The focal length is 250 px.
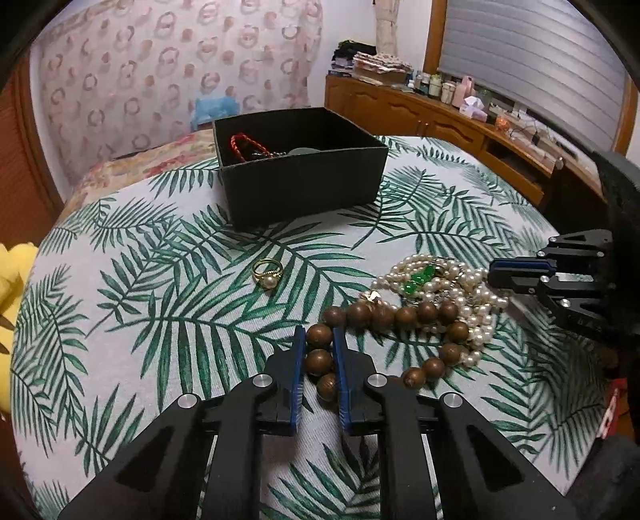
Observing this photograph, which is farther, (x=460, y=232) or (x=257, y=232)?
(x=460, y=232)

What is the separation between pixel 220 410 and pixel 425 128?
154.0 centimetres

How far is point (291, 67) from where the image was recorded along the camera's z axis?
1.473 metres

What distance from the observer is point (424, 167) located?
283mm

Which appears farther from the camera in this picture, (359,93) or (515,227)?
(359,93)

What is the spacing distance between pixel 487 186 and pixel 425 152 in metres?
0.108

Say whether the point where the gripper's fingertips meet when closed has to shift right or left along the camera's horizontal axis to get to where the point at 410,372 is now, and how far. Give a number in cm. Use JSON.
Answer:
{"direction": "right", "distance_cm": 4.8}

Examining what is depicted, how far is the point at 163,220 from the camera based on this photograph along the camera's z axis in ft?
0.609

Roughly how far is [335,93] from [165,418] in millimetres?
2278

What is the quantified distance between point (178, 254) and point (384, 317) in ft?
0.491

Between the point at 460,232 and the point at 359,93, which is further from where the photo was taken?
the point at 359,93

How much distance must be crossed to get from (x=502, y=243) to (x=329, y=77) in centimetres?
221.2

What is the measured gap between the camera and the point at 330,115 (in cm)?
22.9

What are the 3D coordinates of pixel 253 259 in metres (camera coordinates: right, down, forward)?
(-0.046, -0.009, 0.164)

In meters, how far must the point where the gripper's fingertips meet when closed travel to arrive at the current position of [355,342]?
0.020

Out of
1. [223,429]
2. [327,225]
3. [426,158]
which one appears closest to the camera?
[223,429]

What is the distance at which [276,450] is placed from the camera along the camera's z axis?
0.093 meters

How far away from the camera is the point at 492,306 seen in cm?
15.2

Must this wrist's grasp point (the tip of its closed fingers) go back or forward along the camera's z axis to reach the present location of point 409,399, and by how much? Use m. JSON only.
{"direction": "back", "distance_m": 0.064}

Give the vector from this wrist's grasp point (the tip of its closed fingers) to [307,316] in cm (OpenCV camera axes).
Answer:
(-0.7, -0.9, 1.0)

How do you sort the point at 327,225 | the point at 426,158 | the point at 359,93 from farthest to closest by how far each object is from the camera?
the point at 359,93
the point at 426,158
the point at 327,225

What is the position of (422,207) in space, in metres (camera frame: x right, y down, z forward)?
(0.100, -0.063, 0.220)

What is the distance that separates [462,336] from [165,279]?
0.194 metres

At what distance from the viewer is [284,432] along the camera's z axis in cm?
6.5

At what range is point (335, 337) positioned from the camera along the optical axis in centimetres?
11.2

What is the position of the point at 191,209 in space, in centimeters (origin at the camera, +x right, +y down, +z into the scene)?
(-11.7, -5.7, 19.6)

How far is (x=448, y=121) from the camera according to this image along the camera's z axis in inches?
39.55
